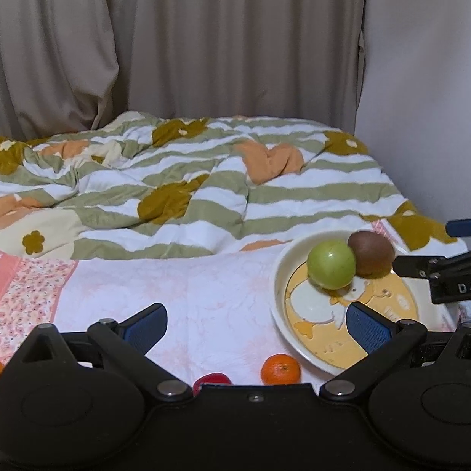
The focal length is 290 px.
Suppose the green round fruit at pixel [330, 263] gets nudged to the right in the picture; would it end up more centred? no
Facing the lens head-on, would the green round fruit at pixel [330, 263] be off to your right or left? left
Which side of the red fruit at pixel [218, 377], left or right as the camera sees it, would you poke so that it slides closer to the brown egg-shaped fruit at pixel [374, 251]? left
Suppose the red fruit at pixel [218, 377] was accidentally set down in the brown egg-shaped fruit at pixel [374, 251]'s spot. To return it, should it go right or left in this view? left
